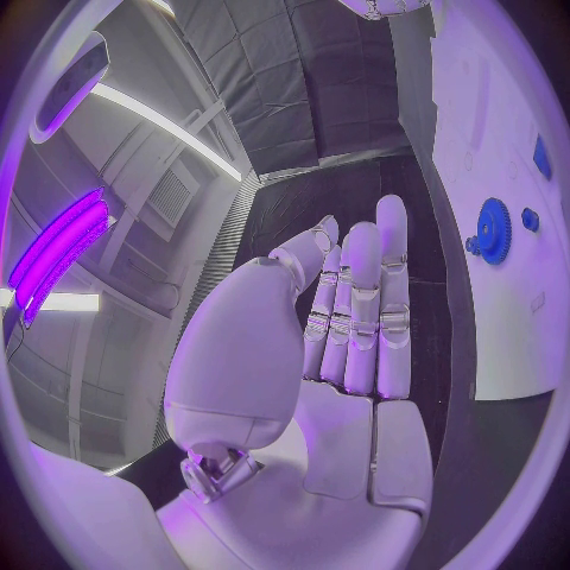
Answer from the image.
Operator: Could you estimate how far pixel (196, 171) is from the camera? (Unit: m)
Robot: 1.64m
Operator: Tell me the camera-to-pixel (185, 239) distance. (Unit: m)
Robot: 1.50m
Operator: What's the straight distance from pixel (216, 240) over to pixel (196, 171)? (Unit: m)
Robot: 1.00m
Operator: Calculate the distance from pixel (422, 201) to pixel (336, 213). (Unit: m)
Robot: 0.53m
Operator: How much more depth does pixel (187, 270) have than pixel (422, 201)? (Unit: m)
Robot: 0.72m
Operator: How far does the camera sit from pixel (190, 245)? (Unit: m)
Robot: 1.48m
